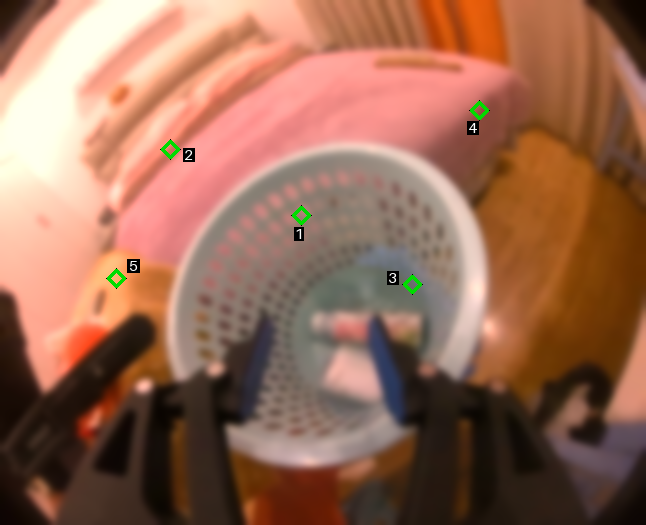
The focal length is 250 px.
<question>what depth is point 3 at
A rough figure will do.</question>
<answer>29 cm</answer>
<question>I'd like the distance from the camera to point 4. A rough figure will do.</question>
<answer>48 cm</answer>
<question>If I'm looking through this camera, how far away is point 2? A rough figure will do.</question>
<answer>122 cm</answer>
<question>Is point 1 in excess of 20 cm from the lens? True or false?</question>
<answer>True</answer>
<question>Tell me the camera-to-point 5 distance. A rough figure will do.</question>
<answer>27 cm</answer>
